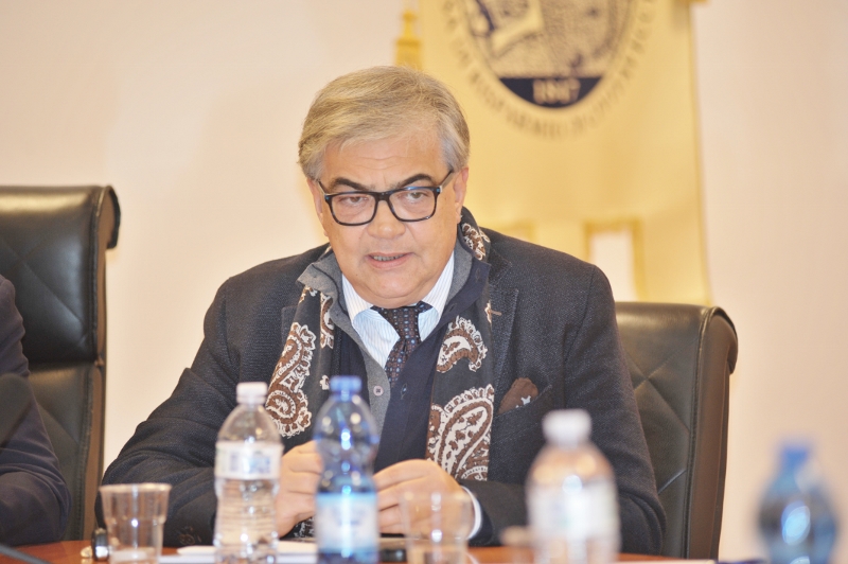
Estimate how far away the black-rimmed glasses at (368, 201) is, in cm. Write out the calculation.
Edges: (323, 197), (453, 174)
Physical span ≈ 15.1 cm
Apparent span = √((453 - 323)² + (197 - 174)²) = 132 px
Focal length ≈ 3990 px
Depth = focal length × physical span / apparent span = 3990 × 15.1 / 132 = 456.4 cm
